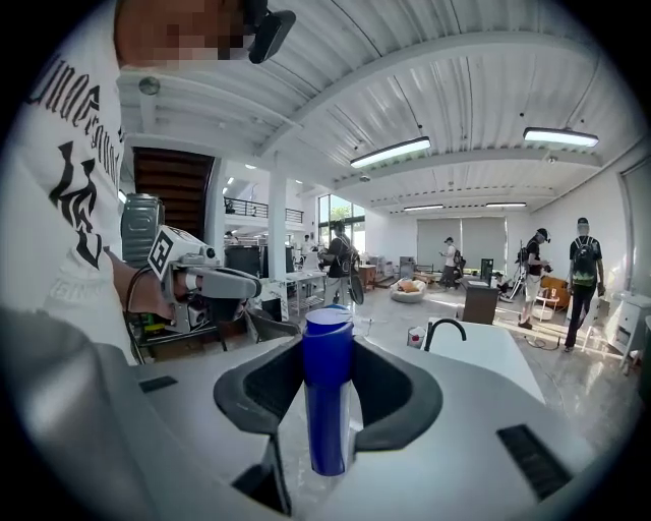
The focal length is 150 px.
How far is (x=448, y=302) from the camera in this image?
3.198 m

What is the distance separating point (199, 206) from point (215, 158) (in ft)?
3.427

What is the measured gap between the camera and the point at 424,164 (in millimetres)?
2210

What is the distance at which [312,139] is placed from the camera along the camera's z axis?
203.7 cm

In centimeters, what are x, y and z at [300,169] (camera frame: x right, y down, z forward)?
(-55.2, -179.7, 276.3)

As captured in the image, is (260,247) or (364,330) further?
(260,247)

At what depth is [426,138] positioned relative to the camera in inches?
55.06

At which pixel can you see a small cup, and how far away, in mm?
[416,337], 1567 mm

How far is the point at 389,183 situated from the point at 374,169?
87.3cm

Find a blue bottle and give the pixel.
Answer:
(328, 400)

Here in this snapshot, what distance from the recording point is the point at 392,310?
9.862 feet

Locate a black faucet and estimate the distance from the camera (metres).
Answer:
(450, 321), 0.665 metres

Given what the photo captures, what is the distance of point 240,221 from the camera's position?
707.6cm

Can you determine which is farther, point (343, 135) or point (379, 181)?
point (379, 181)

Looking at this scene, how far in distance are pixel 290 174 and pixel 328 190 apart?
1166 millimetres

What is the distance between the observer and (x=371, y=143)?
6.790ft

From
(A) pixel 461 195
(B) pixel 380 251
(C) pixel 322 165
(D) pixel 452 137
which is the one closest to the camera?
(D) pixel 452 137

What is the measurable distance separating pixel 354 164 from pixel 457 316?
322.1cm

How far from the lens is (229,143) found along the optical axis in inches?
66.74

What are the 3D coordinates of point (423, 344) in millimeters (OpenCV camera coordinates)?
(681, 604, 919)
